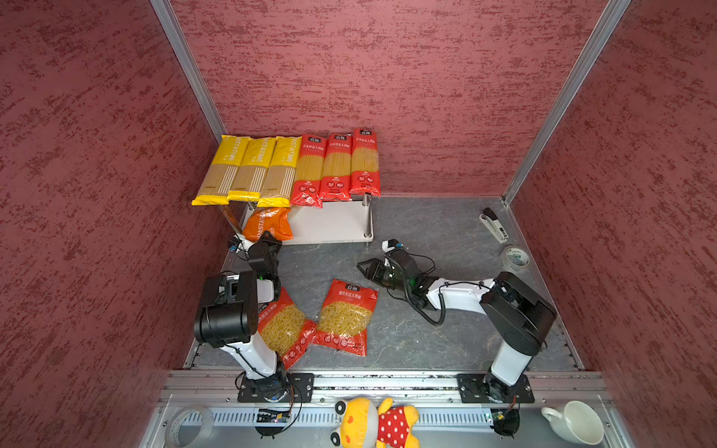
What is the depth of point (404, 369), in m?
0.798
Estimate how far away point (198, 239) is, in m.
0.902
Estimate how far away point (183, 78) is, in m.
0.832
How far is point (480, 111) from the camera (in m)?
0.945
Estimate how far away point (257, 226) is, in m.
0.939
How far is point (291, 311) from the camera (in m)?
0.864
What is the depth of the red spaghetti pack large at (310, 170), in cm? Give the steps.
Endpoints: (295, 169), (324, 171)
Physical size ≈ 8.6 cm
Apparent size = √((324 - 295)² + (171 - 169)²) = 29 px
Focal length ≈ 270 px
Distance from the camera = focal length · physical size / apparent size = 270 · 8.6 / 29 = 80.1 cm
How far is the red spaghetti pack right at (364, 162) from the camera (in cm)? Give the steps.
Endpoints: (351, 162), (378, 162)
Physical size ≈ 8.4 cm
Apparent size = 378 - 351 = 27 px
Distance from the camera = focal length · physical size / apparent size = 270 · 8.4 / 27 = 84.0 cm
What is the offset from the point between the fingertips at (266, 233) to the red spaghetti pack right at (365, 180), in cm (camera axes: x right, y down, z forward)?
34.4, -15.4, -18.8
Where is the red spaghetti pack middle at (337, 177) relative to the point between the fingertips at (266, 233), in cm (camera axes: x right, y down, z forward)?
26.6, -16.5, -18.6
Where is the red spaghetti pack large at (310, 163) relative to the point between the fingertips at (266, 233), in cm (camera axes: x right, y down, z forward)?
18.3, -21.2, -14.4
